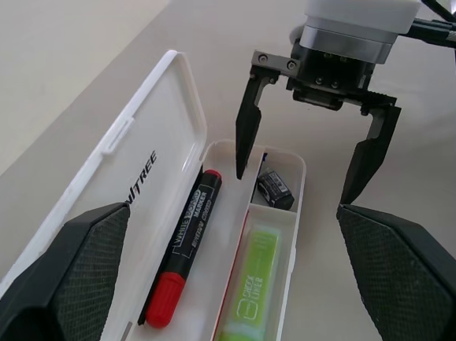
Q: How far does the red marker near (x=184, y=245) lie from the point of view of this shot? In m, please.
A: roughly 0.207 m
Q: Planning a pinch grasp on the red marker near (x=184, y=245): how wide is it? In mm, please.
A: roughly 18 mm
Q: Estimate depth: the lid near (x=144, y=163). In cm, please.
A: roughly 18.5 cm
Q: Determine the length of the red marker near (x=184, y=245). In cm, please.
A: roughly 11.9 cm
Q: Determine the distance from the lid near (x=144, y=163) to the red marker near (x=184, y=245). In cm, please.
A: roughly 6.1 cm
